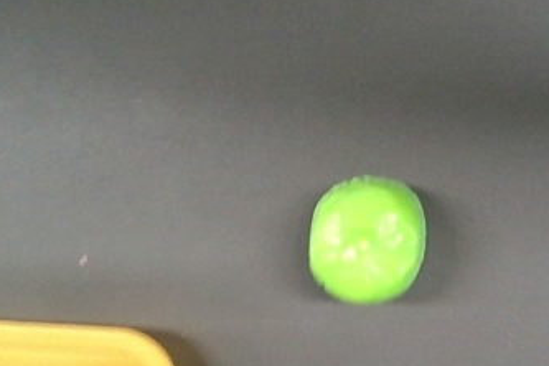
width of the apple at (368,239) in scene: 6.4 cm
camera-to-apple at (368,239) distance: 33.8 cm
